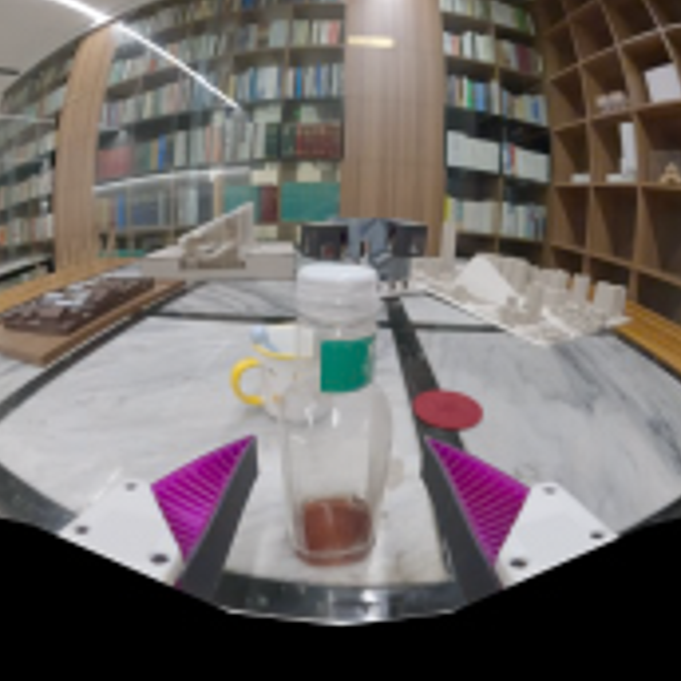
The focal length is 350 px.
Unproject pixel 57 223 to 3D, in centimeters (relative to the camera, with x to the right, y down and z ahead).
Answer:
(-294.8, -112.5, 249.2)

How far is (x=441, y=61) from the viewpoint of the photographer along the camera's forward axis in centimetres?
188.5

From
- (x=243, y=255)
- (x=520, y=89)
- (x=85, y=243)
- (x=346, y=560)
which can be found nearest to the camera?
(x=346, y=560)

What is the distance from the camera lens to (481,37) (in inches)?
69.47

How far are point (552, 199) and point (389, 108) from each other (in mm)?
1465

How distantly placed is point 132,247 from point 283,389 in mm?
2983

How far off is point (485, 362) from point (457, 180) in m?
2.436

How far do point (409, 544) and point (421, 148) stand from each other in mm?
2520

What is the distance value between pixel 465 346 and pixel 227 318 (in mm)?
498

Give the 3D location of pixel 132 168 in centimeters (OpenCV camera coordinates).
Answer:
(-181.3, -144.6, 231.4)

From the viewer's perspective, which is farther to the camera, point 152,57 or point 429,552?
point 152,57

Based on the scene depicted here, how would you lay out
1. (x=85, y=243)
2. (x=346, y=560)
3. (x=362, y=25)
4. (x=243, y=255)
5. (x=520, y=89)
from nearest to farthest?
1. (x=346, y=560)
2. (x=243, y=255)
3. (x=362, y=25)
4. (x=520, y=89)
5. (x=85, y=243)

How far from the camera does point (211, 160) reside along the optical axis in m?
2.288

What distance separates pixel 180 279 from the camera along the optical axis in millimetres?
1049

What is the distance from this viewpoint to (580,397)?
0.426 meters

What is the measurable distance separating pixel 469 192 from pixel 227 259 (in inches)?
87.72

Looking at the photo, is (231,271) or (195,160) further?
(195,160)

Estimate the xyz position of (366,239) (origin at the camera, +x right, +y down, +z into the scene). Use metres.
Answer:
(0.072, -0.279, 0.932)

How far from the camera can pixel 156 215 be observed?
2.471m

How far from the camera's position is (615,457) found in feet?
0.951

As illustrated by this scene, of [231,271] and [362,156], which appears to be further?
[362,156]

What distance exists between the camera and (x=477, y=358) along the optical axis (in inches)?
22.51

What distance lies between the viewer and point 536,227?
238.6 centimetres
